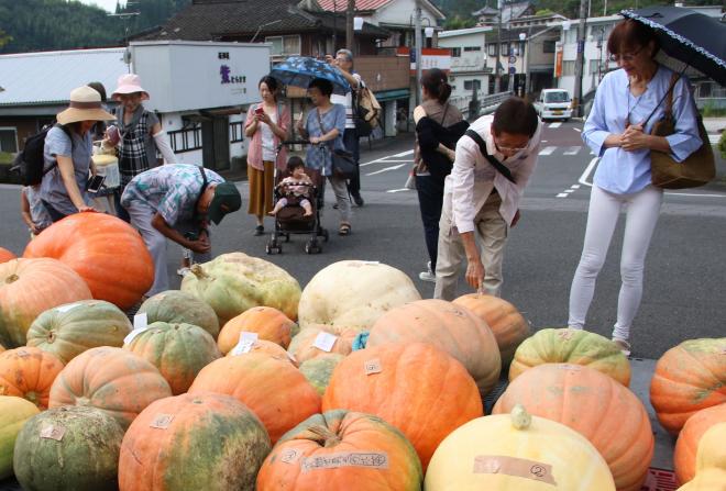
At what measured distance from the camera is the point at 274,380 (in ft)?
7.45

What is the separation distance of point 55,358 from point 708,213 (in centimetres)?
973

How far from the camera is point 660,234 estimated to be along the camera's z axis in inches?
336

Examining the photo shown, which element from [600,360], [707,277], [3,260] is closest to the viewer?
[600,360]

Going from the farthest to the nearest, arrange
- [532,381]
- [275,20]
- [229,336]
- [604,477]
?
[275,20] > [229,336] > [532,381] > [604,477]

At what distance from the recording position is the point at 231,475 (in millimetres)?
1841

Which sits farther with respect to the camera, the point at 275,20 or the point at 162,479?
the point at 275,20

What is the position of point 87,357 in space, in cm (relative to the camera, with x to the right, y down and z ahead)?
(-96, 39, 237)

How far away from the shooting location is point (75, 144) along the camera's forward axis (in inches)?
195

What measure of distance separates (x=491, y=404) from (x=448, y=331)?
0.34 metres

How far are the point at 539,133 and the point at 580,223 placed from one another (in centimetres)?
600

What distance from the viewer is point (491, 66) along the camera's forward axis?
72188 mm

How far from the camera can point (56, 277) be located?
3371 mm

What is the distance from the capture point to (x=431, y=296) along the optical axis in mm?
6117

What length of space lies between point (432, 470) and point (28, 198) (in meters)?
4.49

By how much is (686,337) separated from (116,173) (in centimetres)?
488

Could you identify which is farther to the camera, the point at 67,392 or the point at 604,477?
the point at 67,392

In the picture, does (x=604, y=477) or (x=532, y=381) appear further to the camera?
(x=532, y=381)

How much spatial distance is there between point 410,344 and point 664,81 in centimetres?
230

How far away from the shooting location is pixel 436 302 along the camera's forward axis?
2.75 metres

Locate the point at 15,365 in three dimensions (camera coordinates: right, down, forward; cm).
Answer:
(-129, 45, 252)

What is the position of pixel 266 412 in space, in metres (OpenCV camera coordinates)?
(-0.31, 0.54, 2.19)

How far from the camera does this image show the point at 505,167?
3.96m
